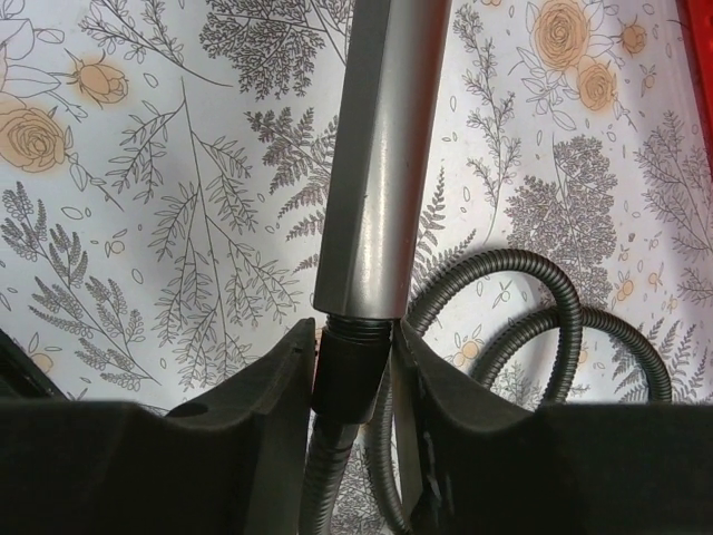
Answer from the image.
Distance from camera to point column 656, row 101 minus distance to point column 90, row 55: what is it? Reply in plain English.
Point column 656, row 101 sits 99 millimetres further back.
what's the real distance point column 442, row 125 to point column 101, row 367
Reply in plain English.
roughly 220 millimetres
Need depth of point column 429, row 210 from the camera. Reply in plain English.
It's roughly 253 millimetres from the lens.
